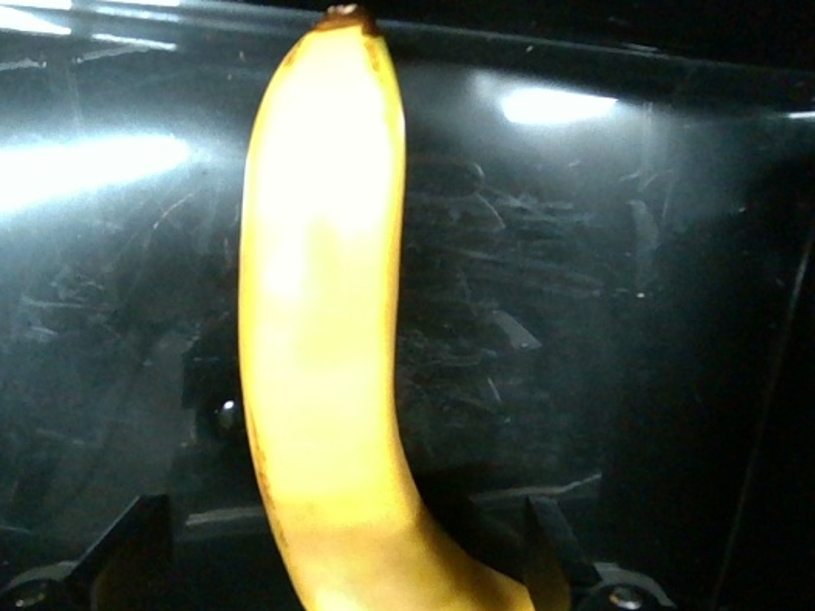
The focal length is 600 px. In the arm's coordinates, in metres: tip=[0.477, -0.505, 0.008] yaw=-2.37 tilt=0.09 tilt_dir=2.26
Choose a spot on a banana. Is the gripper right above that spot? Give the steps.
Banana: at (327, 392)
Where the gripper would land: (347, 530)
Offset right in the picture ≈ -0.001 m
Offset up in the picture ≈ 0.049 m
Picture right, in the arm's axes = (cos(yaw), sin(yaw)) = (cos(-2.37), sin(-2.37)) = (-0.717, -0.697)
Picture up, in the arm's axes = (-sin(yaw), cos(yaw)) = (0.697, -0.717)
Move = offset right × picture right + offset up × picture up = -0.001 × (-0.717, -0.697) + 0.049 × (0.697, -0.717) = (0.035, -0.034) m
Goal = tip + move = (0.477, -0.505) + (0.035, -0.034) = (0.512, -0.539) m
Length of the move = √(0.035² + (-0.034)²) = 0.049 m
Lined up (within 0.02 m)? 0.049 ≥ 0.02, so no
